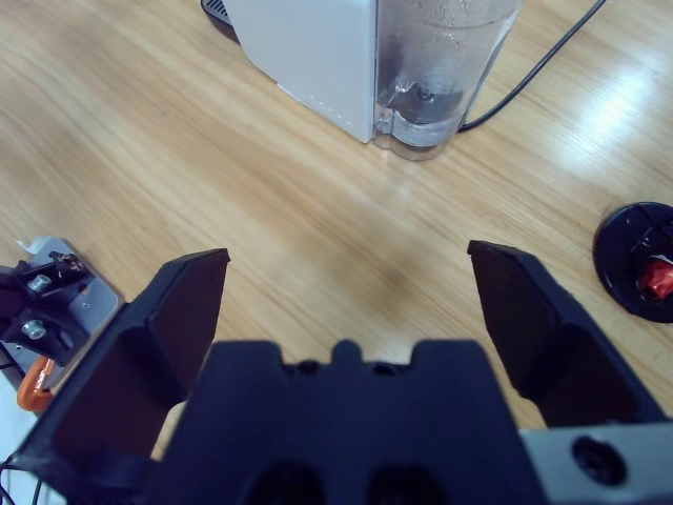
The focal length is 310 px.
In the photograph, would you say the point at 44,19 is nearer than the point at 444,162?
No

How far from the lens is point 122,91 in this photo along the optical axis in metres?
0.357

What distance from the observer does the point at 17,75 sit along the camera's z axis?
376mm

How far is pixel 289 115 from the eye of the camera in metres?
0.336

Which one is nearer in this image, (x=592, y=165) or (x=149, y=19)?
(x=592, y=165)

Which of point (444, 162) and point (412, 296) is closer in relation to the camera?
point (412, 296)

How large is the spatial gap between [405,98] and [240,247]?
198 millimetres

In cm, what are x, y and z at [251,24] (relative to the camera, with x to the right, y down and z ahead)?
(-8.5, -22.1, 28.2)

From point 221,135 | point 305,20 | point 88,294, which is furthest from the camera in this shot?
point 221,135

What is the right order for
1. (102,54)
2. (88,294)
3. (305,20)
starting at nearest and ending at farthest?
(305,20) < (88,294) < (102,54)

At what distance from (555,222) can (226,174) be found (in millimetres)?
328

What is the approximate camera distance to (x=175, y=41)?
0.368m

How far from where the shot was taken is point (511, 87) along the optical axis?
1.072ft

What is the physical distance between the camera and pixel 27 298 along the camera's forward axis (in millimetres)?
264

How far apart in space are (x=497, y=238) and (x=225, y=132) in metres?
0.301

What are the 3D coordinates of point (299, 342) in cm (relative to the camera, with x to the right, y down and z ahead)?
(-4.2, 6.9, 28.4)

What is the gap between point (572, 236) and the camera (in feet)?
0.953

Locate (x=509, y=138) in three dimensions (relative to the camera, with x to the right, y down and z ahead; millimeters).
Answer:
(166, -130, 315)

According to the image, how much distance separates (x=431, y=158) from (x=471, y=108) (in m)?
0.060

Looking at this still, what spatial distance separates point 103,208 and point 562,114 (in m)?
0.485

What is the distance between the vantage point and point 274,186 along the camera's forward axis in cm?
31.9

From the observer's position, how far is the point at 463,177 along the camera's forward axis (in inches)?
12.18

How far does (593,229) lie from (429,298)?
0.168 m
